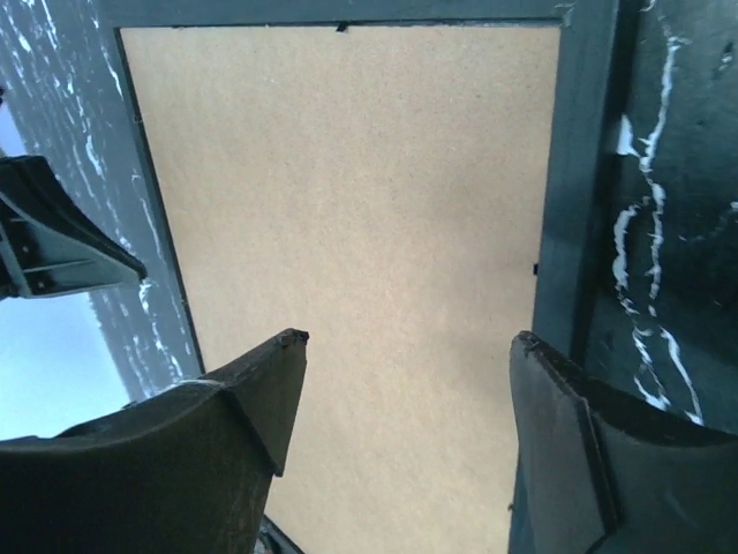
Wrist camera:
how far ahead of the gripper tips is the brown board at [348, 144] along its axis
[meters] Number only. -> 0.101
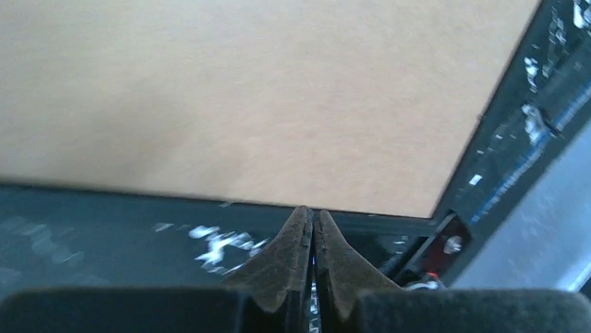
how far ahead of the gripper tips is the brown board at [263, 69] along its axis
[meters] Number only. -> 0.088
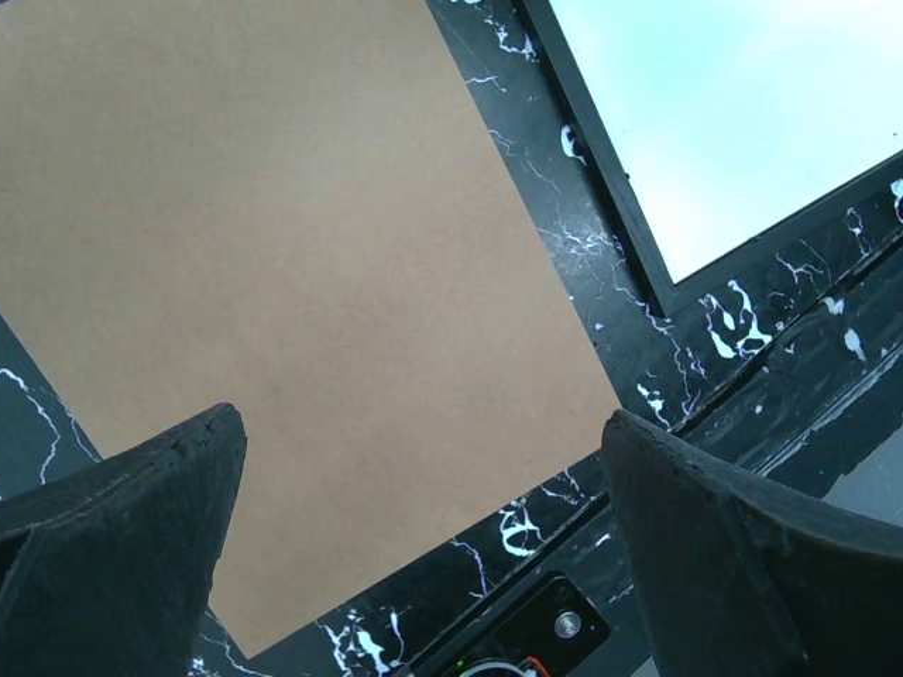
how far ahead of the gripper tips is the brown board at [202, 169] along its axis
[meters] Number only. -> 0.221
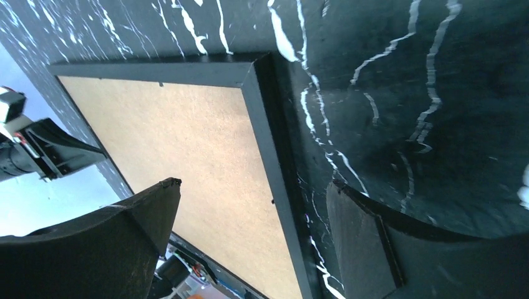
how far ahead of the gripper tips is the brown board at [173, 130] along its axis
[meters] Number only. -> 0.104
